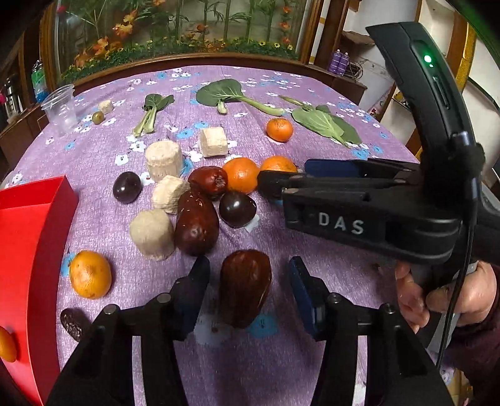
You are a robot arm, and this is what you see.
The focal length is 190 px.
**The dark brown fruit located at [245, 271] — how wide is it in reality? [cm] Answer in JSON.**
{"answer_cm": 3}

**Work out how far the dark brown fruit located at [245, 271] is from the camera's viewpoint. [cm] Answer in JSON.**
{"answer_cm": 10}

